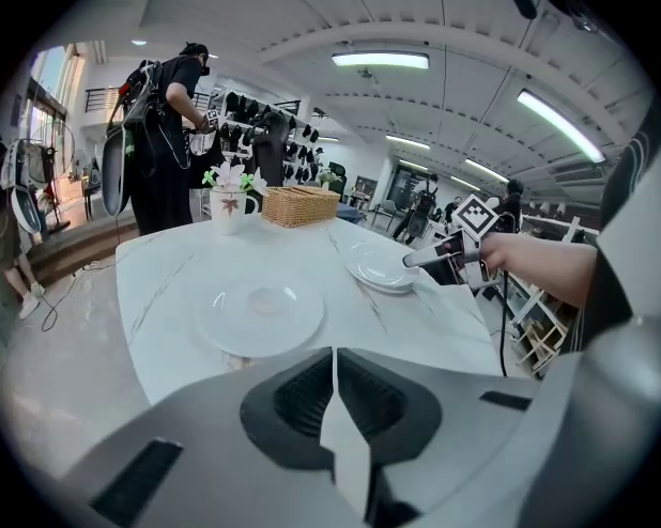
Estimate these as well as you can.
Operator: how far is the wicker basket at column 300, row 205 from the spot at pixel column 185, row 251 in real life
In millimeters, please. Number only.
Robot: 306
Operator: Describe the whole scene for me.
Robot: A white marble-look table holds plates, a white mug with flowers in it and a woven basket. On the right, an arm holds a gripper device with a black-and-white square marker on it. Behind the table is a large bright room with people wearing gear on their backs, a rack of dark items and long ceiling lights.
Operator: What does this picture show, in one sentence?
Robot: A wide-angle gripper view of a marble-look table with plates, a flower-filled mug and a woven basket, in a busy indoor workspace.
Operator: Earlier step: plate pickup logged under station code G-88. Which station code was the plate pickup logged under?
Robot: It was logged under station code G-88.
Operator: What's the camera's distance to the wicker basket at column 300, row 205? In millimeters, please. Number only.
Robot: 439
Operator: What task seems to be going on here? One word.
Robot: Tableware-handling
